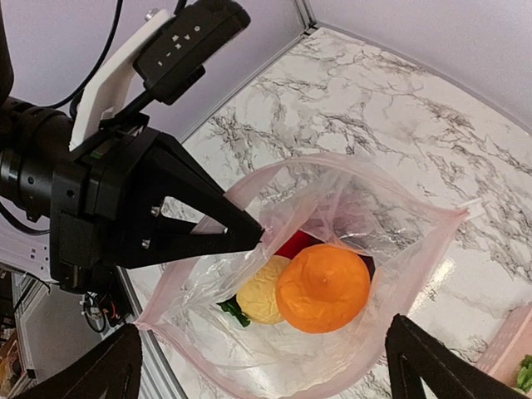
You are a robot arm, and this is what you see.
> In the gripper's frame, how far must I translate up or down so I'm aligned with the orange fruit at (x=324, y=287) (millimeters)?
In the gripper's frame, the vertical correction needed to align with the orange fruit at (x=324, y=287) is 72 mm down.
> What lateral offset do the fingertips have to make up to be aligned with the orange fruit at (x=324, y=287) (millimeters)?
52 mm right to line up with the orange fruit at (x=324, y=287).
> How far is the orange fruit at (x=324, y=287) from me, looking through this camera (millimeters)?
I'd say 218 mm.
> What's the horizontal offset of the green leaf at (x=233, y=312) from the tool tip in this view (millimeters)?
It comes to 27 mm left.
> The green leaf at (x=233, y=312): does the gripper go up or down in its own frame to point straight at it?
To aim directly at the green leaf at (x=233, y=312), the end effector must shift, in its own frame, down.
